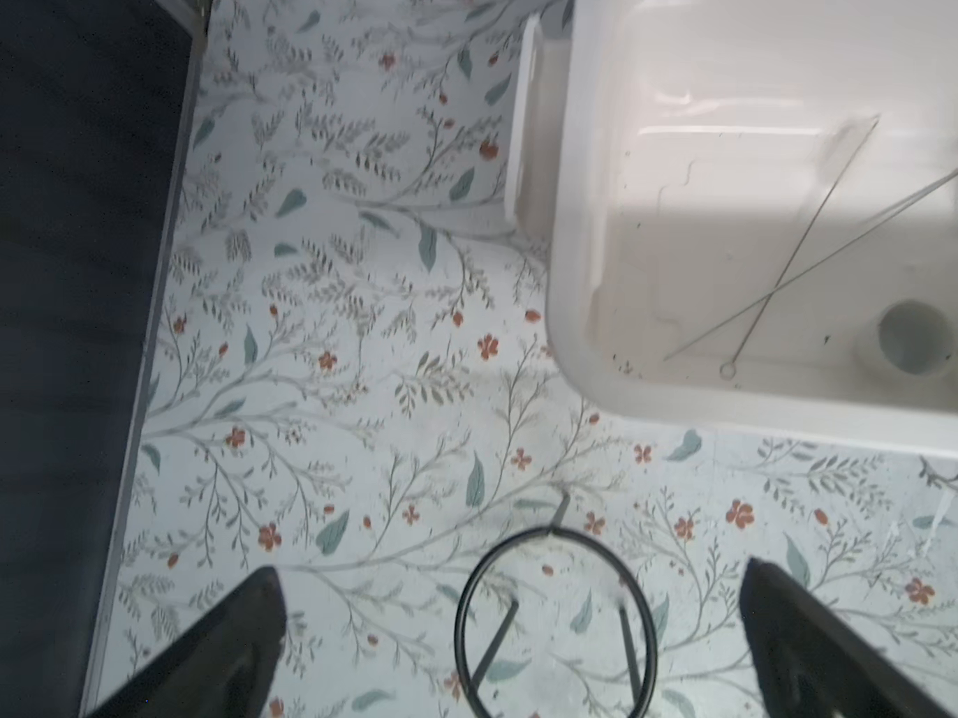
lateral and vertical fingertip move to the thin rod at pixel (510, 615) - Right: 0.000 m / down: 0.210 m.
the thin rod at pixel (510, 615) depth along approach from the fingertips - 0.135 m.
